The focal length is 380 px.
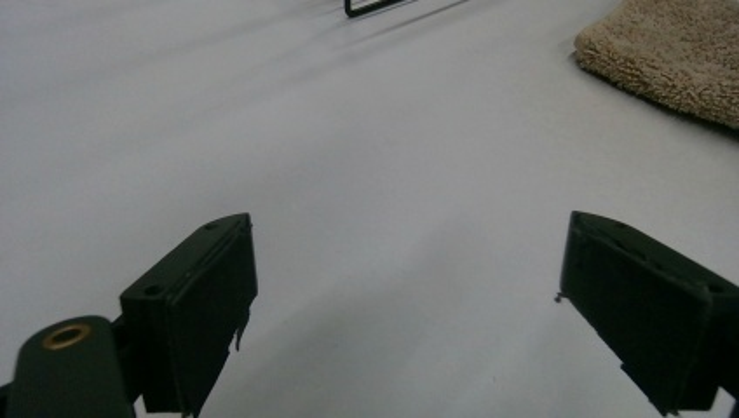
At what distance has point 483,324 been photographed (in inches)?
5.31

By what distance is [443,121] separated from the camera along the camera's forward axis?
19.6cm

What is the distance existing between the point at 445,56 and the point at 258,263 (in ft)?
0.552

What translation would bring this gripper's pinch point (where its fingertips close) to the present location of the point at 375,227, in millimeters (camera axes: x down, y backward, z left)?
(0, -43, 7)

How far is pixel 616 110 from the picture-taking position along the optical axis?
210mm

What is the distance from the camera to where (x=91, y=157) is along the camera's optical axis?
168 millimetres

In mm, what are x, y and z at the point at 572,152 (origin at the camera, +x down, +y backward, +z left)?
(-29, -189, -101)

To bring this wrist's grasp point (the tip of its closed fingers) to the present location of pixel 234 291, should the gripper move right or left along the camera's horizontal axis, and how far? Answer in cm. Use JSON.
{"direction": "left", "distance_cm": 3.9}

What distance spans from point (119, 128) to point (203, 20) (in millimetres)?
101

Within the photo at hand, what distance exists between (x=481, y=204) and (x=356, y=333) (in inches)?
3.10

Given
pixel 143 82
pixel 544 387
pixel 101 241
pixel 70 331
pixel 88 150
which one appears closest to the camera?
pixel 70 331

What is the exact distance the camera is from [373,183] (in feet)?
0.556

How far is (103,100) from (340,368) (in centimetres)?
17.9

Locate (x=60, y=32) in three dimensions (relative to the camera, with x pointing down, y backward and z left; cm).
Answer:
(-10.4, -22.1, 18.2)

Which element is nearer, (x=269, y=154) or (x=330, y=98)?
(x=269, y=154)

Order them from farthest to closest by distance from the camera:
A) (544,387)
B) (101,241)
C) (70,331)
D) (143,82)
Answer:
(143,82) → (101,241) → (544,387) → (70,331)

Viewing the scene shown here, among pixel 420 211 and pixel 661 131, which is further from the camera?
pixel 661 131

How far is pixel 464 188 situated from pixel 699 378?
11.5 centimetres

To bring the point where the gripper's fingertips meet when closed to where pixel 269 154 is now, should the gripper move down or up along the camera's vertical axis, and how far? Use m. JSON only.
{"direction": "up", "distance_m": 0.033}

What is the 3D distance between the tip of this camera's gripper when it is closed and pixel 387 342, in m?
0.041

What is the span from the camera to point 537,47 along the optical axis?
24.2cm

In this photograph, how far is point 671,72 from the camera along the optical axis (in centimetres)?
21.0

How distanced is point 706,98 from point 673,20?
0.074 meters

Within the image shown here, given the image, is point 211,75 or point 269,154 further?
point 211,75

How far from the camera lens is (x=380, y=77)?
0.214m

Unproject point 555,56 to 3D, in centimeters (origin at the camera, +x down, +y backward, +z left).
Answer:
(-9.7, -23.8, -11.7)

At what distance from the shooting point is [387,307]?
13.7 cm
